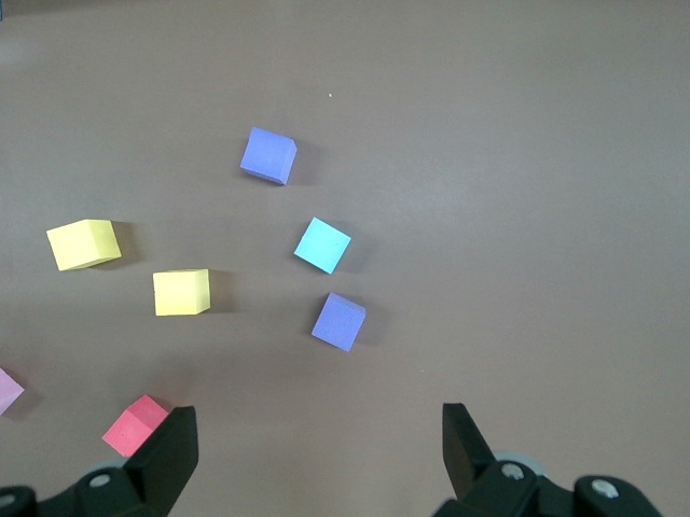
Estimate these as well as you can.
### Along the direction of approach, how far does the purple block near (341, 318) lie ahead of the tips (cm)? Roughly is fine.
43 cm

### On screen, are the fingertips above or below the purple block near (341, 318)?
below

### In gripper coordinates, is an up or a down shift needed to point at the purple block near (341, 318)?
down

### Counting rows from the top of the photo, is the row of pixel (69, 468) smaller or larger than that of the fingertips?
larger

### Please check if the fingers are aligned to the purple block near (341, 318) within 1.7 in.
no

